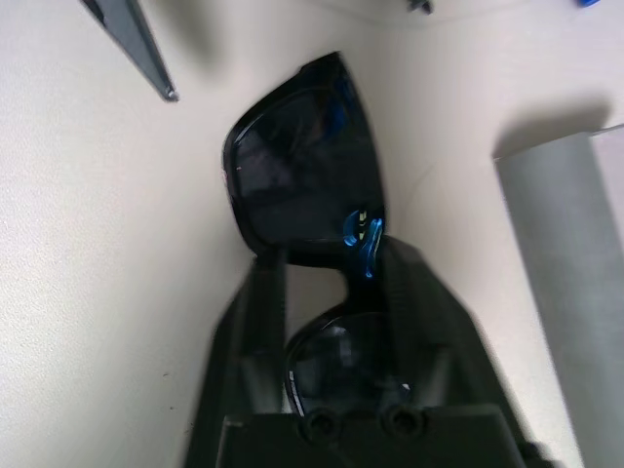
[request] the depth at the sunglasses at x=302, y=167?
[reply] 12.7 centimetres.
[request] Estimate how far the point at x=345, y=252 lies from the sunglasses at x=302, y=167 in the physical scene.
[reply] 3.2 centimetres.
[request] What's the z-distance of the point at x=87, y=35 from the camera?
[reply] 13.2 centimetres.
[request] how far is it the point at x=535, y=253 to the point at x=445, y=148
[reply] 5.6 centimetres.
